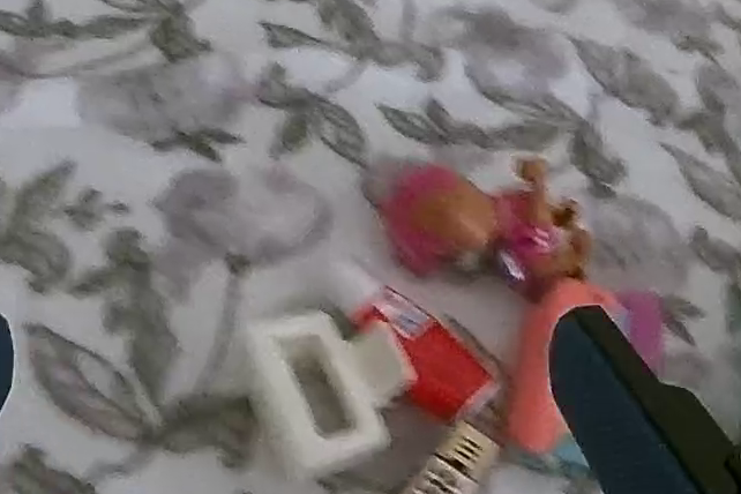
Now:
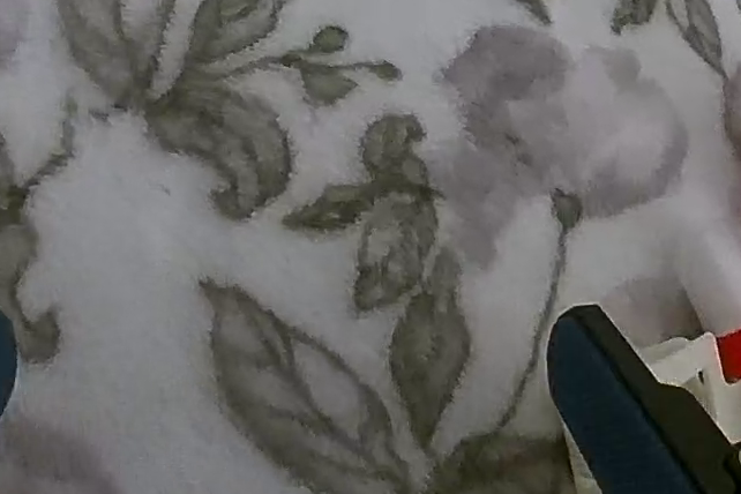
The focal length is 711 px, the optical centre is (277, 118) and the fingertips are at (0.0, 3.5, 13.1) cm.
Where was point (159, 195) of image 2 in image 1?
[3, 285]
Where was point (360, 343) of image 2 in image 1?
[112, 349]
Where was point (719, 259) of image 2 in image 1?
[345, 274]
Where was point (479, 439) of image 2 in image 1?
[189, 396]
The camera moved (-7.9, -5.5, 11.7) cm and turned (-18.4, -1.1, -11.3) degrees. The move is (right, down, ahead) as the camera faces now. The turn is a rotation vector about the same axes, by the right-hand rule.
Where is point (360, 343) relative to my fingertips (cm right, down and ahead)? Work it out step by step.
In image 1: (112, 349)
Lens distortion: large, but it mostly cancels out here
Corrected for the turn = (112, 349) rotated by (18.4, 1.1, 11.3) degrees = (115, 81)
Shift in y = 81 - 343 = -262 px
Pixels from centre = 81 - 118 = -37 px
Depth = (focal length * move down - pixels from centre * move ahead) / shift = (711 * (-5.5) - (-37) * 11.7) / (-262) = (-3910.5 - (-432.9)) / (-262) = -3477.6 / (-262) = 13.3 cm
Right of the camera ≈ 1.6 cm
Down from the camera ≈ 4.4 cm
Offset = (right, down, depth) - fingertips = (1.6, 4.4, 13.3) - (0.0, 3.5, 13.1) = (1.6, 0.9, 0.2) cm
Between the fingers? yes
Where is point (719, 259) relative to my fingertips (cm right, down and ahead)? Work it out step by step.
In image 1: (345, 274)
Lens distortion: too large to triangulate
Depth ≈ 14.3 cm
Right of the camera ≈ 10.5 cm
Down from the camera ≈ 3.3 cm
Offset = (right, down, depth) - fingertips = (10.5, 3.3, 14.3) - (0.0, 3.5, 13.1) = (10.5, -0.2, 1.2) cm
Between the fingers? no
